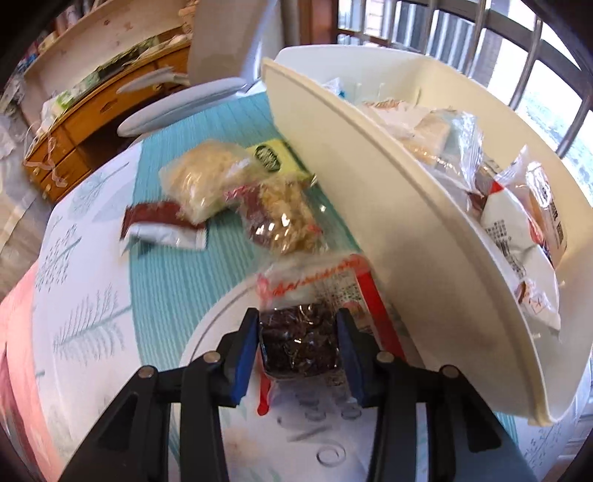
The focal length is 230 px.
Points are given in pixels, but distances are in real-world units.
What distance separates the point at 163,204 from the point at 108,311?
9.9 centimetres

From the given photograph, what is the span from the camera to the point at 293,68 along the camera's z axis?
6.63 inches

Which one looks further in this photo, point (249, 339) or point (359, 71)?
point (359, 71)

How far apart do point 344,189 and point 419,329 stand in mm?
89

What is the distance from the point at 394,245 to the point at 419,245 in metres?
0.020

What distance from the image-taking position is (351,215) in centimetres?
13.3

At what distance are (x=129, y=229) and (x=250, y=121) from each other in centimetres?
18.1

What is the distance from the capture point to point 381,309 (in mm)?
127

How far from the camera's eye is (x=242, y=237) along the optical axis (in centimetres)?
15.5

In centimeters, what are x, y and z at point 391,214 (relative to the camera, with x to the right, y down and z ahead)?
(3.9, -1.7, 8.8)

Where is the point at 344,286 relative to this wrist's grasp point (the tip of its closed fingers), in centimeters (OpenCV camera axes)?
(2.7, -1.8, 0.3)

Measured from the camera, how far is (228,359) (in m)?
0.078

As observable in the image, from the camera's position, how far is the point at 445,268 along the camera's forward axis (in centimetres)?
6.6

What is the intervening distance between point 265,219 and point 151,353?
118 millimetres

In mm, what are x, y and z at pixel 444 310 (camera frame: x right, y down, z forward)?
(58, 22, 75)

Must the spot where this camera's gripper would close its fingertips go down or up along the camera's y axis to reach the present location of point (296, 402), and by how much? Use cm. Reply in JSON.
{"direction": "down", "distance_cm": 4.4}

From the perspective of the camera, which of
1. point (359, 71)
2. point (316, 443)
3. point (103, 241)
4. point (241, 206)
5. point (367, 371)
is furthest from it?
point (359, 71)

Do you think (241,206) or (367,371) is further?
(241,206)

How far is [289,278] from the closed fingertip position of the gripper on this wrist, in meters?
0.024

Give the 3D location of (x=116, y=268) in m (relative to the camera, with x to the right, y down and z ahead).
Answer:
(-0.155, 0.011, 0.149)

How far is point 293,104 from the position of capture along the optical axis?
132mm

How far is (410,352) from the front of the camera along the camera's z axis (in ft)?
0.375

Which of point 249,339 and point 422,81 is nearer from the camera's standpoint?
point 249,339

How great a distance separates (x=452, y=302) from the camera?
68 mm

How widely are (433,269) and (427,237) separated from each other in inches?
0.51

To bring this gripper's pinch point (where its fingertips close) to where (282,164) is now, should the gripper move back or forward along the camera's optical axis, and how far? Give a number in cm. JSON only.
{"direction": "forward", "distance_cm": 3.5}

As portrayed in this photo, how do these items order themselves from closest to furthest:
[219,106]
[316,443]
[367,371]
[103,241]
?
[367,371] → [316,443] → [103,241] → [219,106]
